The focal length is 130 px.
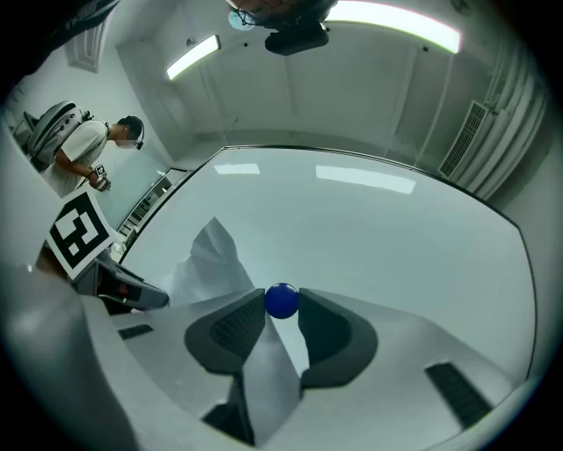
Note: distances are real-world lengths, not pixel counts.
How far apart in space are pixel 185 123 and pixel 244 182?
11.212ft

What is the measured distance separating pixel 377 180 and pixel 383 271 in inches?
7.28

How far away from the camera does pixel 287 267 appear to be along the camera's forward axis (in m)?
0.16

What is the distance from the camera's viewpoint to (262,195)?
0.25m

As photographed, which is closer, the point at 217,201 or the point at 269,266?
the point at 269,266

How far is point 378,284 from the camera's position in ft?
0.40

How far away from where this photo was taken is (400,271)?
0.400 feet

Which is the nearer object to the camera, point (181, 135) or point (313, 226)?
point (313, 226)

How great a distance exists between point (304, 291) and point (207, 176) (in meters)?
0.40

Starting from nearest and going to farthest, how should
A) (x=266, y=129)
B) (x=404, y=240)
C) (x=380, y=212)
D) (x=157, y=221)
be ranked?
(x=404, y=240), (x=380, y=212), (x=157, y=221), (x=266, y=129)

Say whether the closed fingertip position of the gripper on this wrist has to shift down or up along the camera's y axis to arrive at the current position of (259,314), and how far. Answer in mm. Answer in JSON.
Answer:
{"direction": "down", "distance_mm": 20}

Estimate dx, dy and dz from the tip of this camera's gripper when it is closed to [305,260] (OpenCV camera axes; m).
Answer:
(0.037, -0.008, 0.051)

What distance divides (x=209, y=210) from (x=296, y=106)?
79.88 inches

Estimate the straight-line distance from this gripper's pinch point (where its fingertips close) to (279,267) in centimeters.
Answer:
5.1

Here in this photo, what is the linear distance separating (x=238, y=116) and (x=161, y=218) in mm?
2492

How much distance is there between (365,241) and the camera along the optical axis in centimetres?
15.6

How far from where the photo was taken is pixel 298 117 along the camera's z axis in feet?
5.24

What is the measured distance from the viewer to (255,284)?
149 mm

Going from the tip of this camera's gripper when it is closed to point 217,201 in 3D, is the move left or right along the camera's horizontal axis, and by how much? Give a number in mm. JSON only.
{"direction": "left", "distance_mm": 129}

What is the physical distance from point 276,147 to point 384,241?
385 millimetres

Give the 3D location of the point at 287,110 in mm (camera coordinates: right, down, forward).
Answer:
(86, -1620, 1568)

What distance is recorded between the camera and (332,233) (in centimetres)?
17.3

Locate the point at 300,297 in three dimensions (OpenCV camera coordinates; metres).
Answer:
(0.016, 0.061, 0.102)

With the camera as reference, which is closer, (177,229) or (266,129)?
(177,229)

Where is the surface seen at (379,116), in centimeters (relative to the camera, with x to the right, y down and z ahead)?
(117.7, -128.0, 111.3)

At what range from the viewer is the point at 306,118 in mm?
1564

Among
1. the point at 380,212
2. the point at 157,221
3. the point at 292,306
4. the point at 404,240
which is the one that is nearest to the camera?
the point at 292,306
